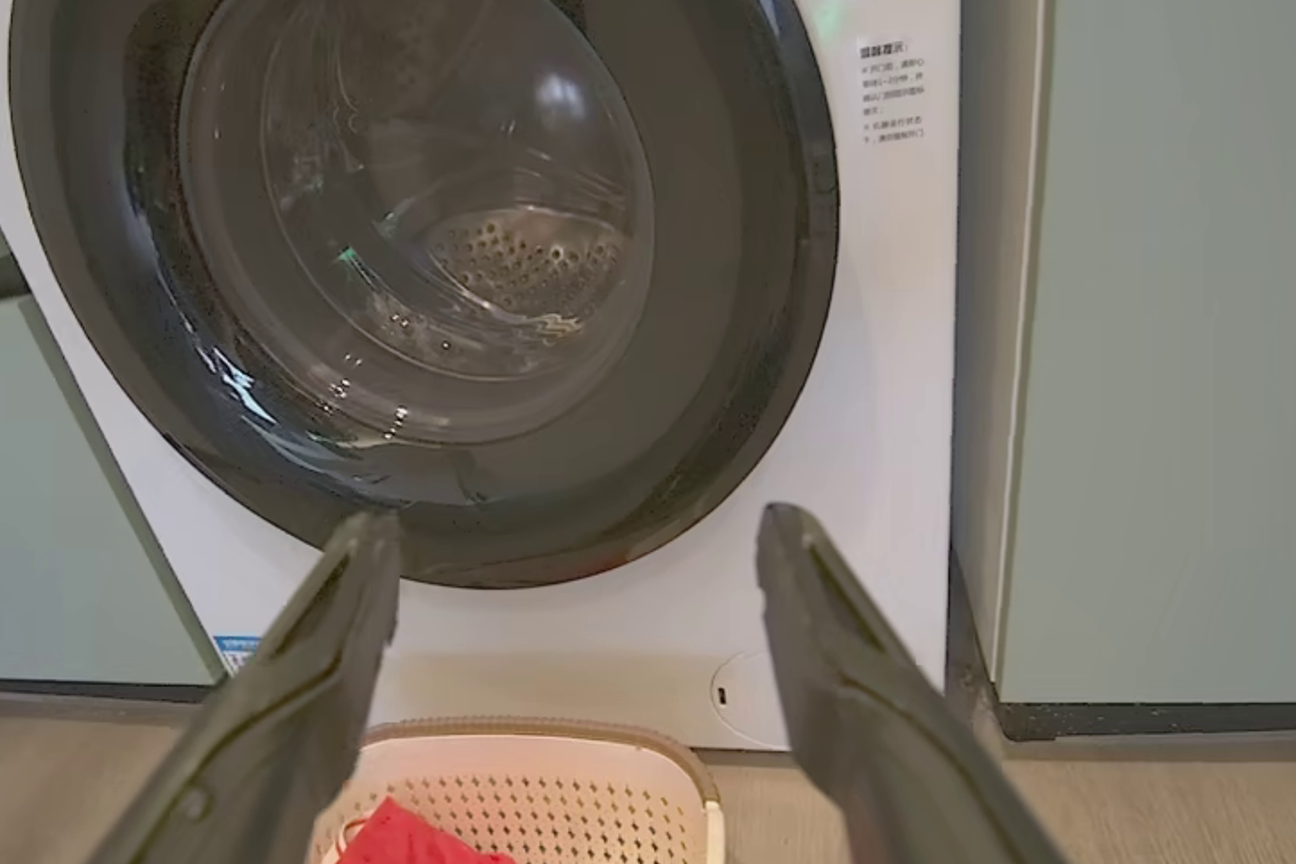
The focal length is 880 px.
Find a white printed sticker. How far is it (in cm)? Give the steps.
Position in the image: (895, 76)
Edges: (891, 40), (895, 140)
Size in the image = sqrt((895 - 891)^2 + (140 - 40)^2) = 100 px
True size ≈ 4.8 cm
Depth = focal length * true size / size in the image = 880 * 4.8 / 100 = 42.2 cm
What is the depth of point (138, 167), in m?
0.535
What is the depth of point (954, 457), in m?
0.581
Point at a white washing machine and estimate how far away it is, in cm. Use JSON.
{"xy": [432, 40], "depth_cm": 48.4}
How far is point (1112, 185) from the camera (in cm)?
44.3
